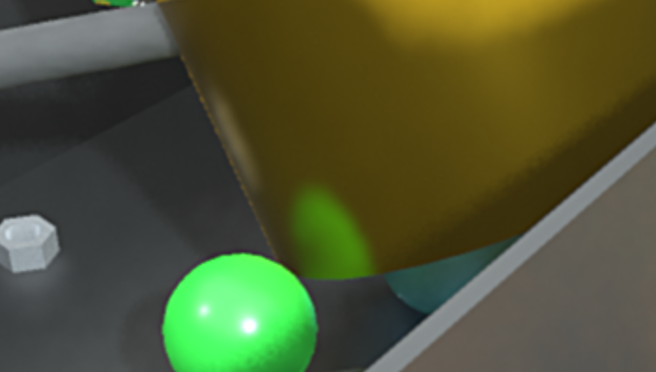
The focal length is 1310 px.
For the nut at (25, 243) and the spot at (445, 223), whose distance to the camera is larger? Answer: the nut at (25, 243)
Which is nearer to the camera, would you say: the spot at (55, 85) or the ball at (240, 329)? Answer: the ball at (240, 329)
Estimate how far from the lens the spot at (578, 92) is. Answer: 17.7 inches
